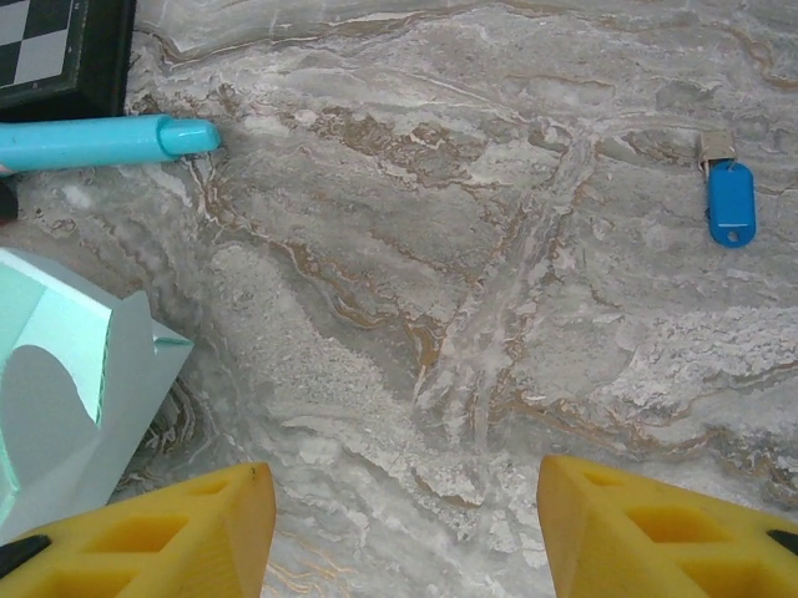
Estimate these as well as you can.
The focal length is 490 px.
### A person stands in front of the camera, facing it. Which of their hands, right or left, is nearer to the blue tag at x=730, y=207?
Left

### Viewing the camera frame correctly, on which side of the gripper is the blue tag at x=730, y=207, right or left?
Right

